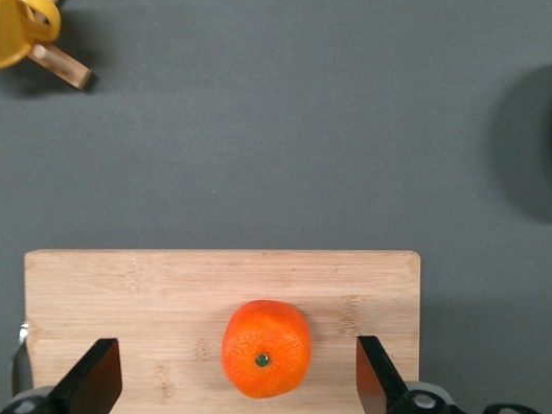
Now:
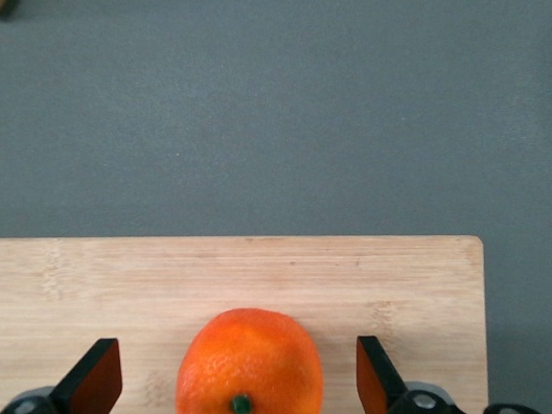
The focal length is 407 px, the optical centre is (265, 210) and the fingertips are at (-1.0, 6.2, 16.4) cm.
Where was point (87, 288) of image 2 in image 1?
[155, 284]
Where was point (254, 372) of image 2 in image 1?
[270, 341]
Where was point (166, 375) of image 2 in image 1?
[209, 342]
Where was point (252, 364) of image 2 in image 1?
[268, 336]
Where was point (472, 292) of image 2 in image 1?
[411, 289]
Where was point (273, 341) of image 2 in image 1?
[281, 322]
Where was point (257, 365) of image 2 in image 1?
[272, 337]
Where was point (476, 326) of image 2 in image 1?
[413, 311]
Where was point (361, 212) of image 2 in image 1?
[340, 233]
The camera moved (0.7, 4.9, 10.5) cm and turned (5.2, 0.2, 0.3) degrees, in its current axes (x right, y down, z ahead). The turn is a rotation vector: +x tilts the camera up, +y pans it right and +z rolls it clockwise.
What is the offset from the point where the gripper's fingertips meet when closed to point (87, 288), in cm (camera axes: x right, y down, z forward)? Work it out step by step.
Same point in image 1: (155, 284)
Lens distortion: small
Corrected for the turn = (155, 284) rotated by (-5.2, -0.2, -0.3) degrees = (152, 324)
Disparity in x = 152 - 87 = 65 px
Pixels from centre = 152 - 265 = -113 px
Depth = (focal length × move right - pixels from centre × move ahead) / disparity = (407 × 0.7 - (-113) × 10.5) / 65 = (284.9 - (-1186.5)) / 65 = 1471.4 / 65 = 22.6 cm
Right of the camera = (x - centre x) × depth / focal length = (87 - 265) × 22.6 / 407 = -9.9 cm
Down from the camera = (y - centre y) × depth / focal length = (288 - 210) × 22.6 / 407 = 4.3 cm
Offset = (right, down, depth) - fingertips = (-9.9, 4.3, 22.6) - (-1.0, 6.2, 16.4) = (-8.9, -1.9, 6.2) cm
Between the fingers? no
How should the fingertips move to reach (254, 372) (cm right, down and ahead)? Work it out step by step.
Same point in image 1: (270, 341)
Lens distortion: small, but the point shifts too little to triangulate reliably
Depth by eye ≈ 16.5 cm
Right of the camera = (x - centre x) × depth / focal length = (254 - 265) × 16.5 / 407 = -0.4 cm
Down from the camera = (y - centre y) × depth / focal length = (372 - 210) × 16.5 / 407 = 6.6 cm
Offset = (right, down, depth) - fingertips = (-0.4, 6.6, 16.5) - (-1.0, 6.2, 16.4) = (0.6, 0.4, 0.1) cm
Between the fingers? yes
